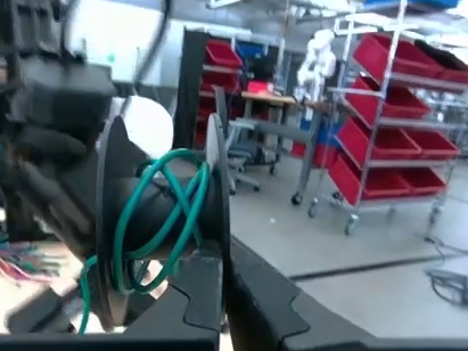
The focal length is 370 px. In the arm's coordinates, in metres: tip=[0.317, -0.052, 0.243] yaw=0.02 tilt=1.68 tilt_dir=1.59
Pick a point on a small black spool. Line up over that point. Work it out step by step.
Small black spool: pixel (155, 212)
Going straight down, the gripper lands at: (224, 256)
Offset right in the image ≈ -0.021 m
Offset up in the image ≈ 0.007 m
Image right, in the arm's axes = (cos(yaw), sin(yaw)) = (cos(0.02), sin(0.02)) = (1.000, 0.020)
Image up, in the arm's axes = (-sin(yaw), cos(yaw)) = (-0.020, 1.000)
Move = offset right * image right + offset up * image up = -0.021 * (1.000, 0.020) + 0.007 * (-0.020, 1.000) = (-0.021, 0.007) m
Target = tip + move = (0.317, -0.052) + (-0.021, 0.007) = (0.296, -0.045) m
Distance to move = sqrt((-0.021)^2 + 0.007^2) = 0.022 m
Already lined up (within 0.02 m)? 0.022 >= 0.02, so no
